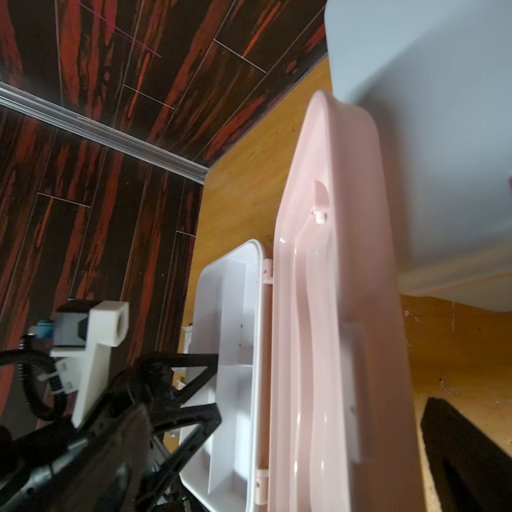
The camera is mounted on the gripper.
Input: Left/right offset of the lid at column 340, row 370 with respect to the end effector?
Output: Right 0.7 inches
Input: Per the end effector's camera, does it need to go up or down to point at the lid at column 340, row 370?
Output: Up
